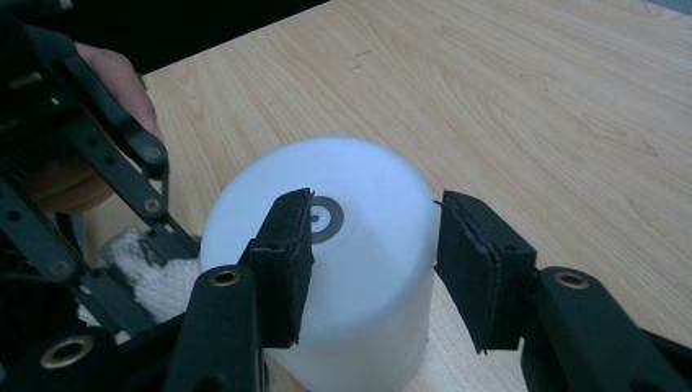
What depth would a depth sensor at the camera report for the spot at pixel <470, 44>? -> 37.8 centimeters
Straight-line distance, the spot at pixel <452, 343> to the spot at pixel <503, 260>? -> 15.3 centimeters
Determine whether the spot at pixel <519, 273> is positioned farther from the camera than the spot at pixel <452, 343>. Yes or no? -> No
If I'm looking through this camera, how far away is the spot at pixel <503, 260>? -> 6.8 centimeters
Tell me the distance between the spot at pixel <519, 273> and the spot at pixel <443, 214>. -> 2.8 centimeters
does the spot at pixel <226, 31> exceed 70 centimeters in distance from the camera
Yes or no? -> No
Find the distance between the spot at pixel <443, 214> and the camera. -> 9.4 centimeters
